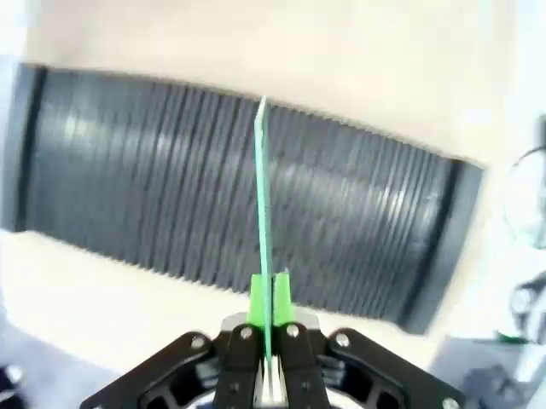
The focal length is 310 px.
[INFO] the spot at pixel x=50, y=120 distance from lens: 243 mm.
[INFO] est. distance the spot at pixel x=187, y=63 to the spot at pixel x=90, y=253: 219 mm.
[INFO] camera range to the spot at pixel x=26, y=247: 289 mm.
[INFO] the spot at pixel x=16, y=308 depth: 303 mm.
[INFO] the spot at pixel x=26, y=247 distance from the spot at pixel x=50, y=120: 162 mm.
